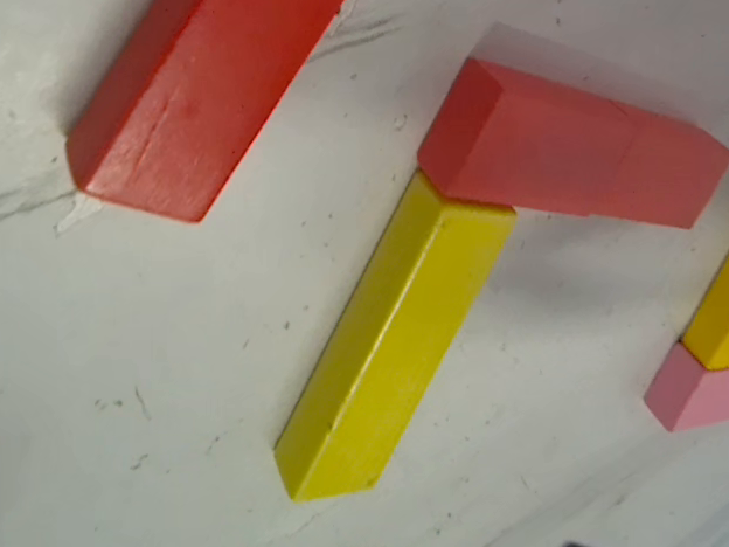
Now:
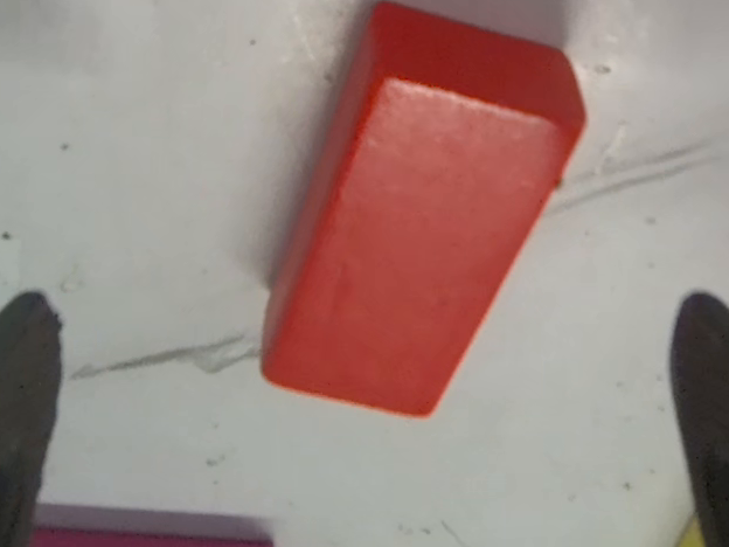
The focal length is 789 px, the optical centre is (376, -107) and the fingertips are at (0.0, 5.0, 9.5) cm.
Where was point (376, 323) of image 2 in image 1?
[186, 135]
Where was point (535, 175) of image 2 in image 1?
[316, 23]
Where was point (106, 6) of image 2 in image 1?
out of view
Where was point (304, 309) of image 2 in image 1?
[130, 129]
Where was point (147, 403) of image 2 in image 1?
out of view
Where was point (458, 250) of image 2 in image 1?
[261, 69]
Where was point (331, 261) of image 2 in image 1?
[163, 85]
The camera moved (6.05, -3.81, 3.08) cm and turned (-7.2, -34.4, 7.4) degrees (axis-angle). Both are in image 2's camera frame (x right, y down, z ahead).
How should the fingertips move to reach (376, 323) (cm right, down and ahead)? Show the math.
In image 1: (186, 135)
Lens distortion: small
With the camera's turn undone = (186, 135) rotated by (7.2, 34.4, -7.4) degrees = (702, 28)
Parallax in x = 702 − 376 = 326 px
Pixels from centre = 702 − 376 = 326 px
Depth = (focal length × move right − pixels from centre × move ahead) / parallax = (789 × 6.05 − 326 × 3.08) / 326 = (4773.45 − 1004.08) / 326 = 3769.37 / 326 = 11.6 cm
Right of the camera ≈ 0.0 cm
Down from the camera ≈ 5.9 cm
From the fingertips = (right, down, depth) − fingertips = (0.0, 5.9, 11.6) − (0.0, 5.0, 9.5) = (0.0, 0.9, 2.1) cm
Is that point where the fingertips would close? maybe
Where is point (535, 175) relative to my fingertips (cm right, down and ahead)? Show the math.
In image 1: (316, 23)
Lens distortion: small
With the camera's turn undone = (316, 23) rotated by (7.2, 34.4, -7.4) degrees = (843, -95)
Parallax in x = 843 − 535 = 308 px
Pixels from centre = 843 − 376 = 467 px
Depth = (focal length × move right − pixels from centre × move ahead) / parallax = (789 × 6.05 − 467 × 3.08) / 308 = (4773.45 − 1438.36) / 308 = 3335.09 / 308 = 10.8 cm
Right of the camera ≈ 2.2 cm
Down from the camera ≈ 3.6 cm
From the fingertips = (right, down, depth) − fingertips = (2.2, 3.6, 10.8) − (0.0, 5.0, 9.5) = (2.2, -1.4, 1.3) cm
Is that point where the fingertips would close? no
